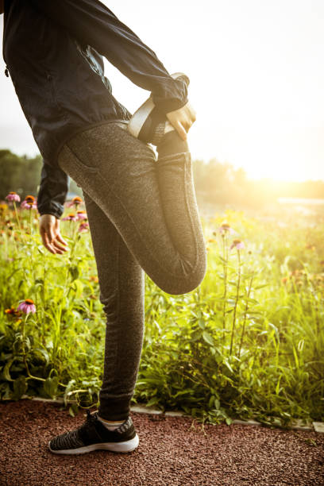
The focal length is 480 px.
**How far away does the gray leggings sit from the point where this was shot? [feet] Reply in plain English.**
Somewhere near 4.2 feet.

**What's the camera depth reading for the sneaker at (x=95, y=437)? [feet] Reply in plain English.**
Looks like 5.0 feet.

**How far back from point (x=18, y=34) is point (x=64, y=356) along the optical axis? [feet] Reply in plain English.**
2.3 feet.

**What is the distance between the camera and point (x=45, y=108)? [feet] Reply in plain English.**
Point (x=45, y=108) sits about 4.2 feet away.

**For this image, determine the depth of point (x=76, y=168). [feet] Reply in plain English.**
Point (x=76, y=168) sits about 4.3 feet away.

